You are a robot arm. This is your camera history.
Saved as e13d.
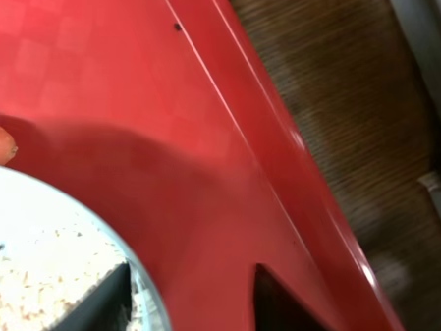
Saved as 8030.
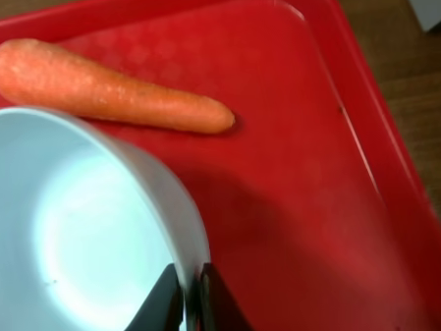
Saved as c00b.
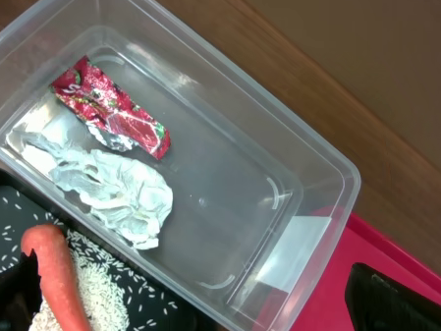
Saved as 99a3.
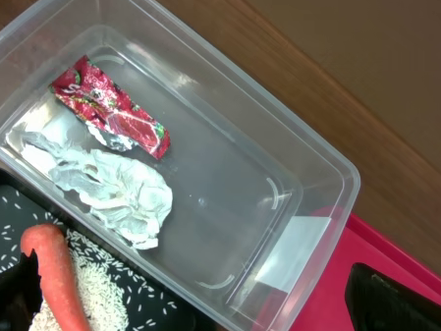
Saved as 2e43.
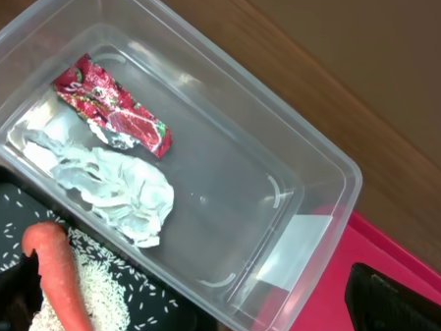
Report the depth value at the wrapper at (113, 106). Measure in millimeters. 337 millimetres
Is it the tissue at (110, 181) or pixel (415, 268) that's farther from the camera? pixel (415, 268)
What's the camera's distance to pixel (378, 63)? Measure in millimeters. 419 millimetres
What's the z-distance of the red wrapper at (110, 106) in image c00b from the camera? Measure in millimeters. 337 millimetres
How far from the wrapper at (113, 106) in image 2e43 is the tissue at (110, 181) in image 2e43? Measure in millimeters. 87 millimetres
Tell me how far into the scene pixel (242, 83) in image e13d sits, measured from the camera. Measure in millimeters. 122 millimetres
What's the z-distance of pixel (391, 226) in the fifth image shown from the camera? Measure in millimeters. 439 millimetres
